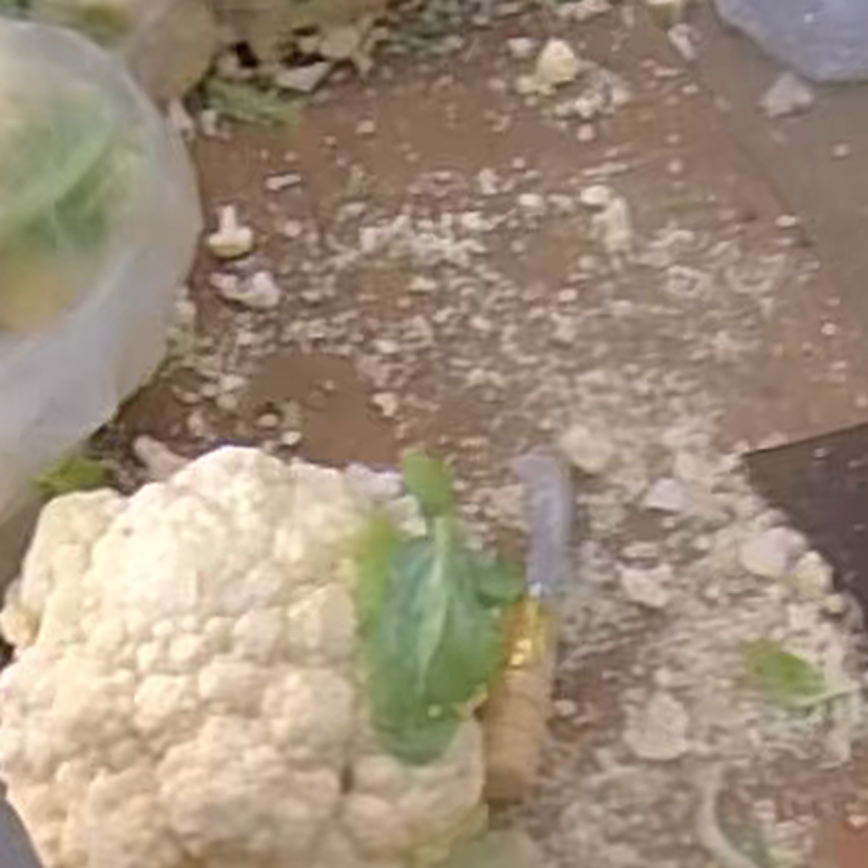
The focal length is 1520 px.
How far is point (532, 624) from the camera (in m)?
0.608
